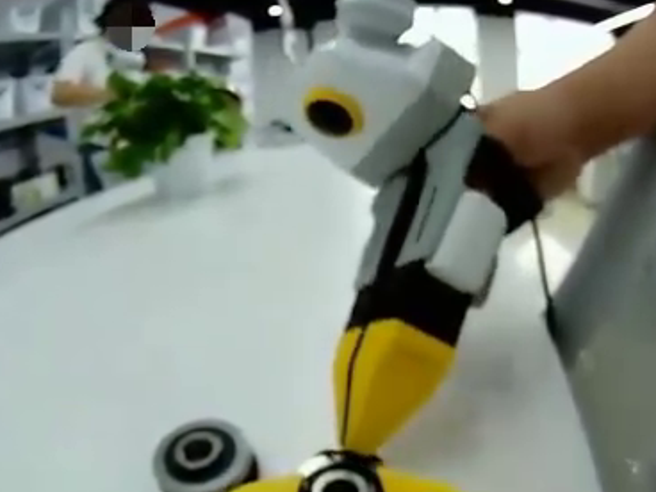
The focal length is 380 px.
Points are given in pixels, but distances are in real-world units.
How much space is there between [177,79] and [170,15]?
362.8 cm

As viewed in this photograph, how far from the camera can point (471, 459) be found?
13.4 centimetres

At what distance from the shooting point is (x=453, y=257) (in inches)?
4.64

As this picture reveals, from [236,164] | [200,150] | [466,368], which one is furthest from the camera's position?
[236,164]

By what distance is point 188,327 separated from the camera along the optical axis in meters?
0.258

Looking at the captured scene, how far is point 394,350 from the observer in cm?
11.5

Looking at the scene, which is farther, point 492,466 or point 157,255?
point 157,255

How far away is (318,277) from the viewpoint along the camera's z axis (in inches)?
12.62

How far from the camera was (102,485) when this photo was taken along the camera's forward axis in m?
0.124

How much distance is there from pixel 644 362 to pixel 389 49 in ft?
0.688

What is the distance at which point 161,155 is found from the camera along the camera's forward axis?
702mm

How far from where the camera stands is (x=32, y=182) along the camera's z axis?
6.073 feet

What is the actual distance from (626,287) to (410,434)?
173 mm

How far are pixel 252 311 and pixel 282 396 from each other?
9.9 centimetres

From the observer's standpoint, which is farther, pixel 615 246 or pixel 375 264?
pixel 615 246

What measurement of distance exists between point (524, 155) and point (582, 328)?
13.5cm

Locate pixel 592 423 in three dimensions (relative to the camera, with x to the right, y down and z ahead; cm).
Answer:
(13.8, 8.6, 14.5)

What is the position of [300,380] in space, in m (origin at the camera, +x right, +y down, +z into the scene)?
(-0.015, 0.072, 0.194)

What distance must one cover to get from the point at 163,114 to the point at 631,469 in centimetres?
81.8

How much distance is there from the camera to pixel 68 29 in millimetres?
1734

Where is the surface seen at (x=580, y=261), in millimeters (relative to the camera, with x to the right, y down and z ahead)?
(180, 5, 229)

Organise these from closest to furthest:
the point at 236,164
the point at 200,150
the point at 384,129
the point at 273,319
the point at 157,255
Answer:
the point at 384,129, the point at 273,319, the point at 157,255, the point at 200,150, the point at 236,164

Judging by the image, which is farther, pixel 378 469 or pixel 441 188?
pixel 441 188
